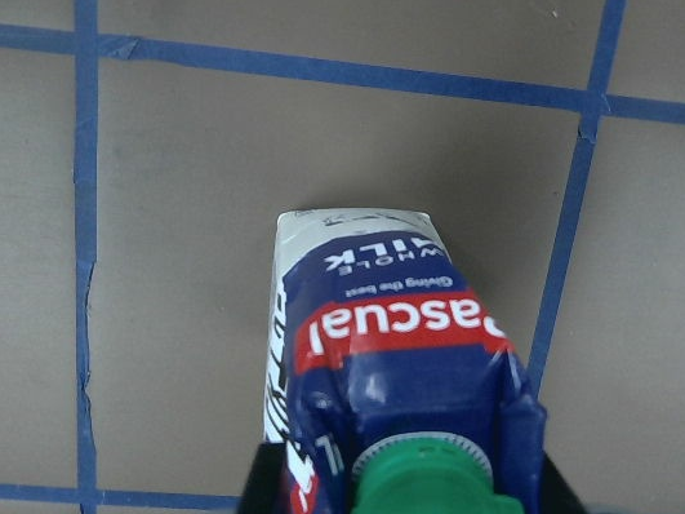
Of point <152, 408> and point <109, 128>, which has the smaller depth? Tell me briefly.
Looks like point <109, 128>.
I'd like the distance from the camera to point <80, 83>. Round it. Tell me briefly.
Looks like 11 inches.
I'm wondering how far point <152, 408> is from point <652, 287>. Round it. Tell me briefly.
Roughly 11 inches in a straight line.
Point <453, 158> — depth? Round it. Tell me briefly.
Around 11 inches.
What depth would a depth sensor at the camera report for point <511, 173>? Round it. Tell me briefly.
Maybe 12 inches.
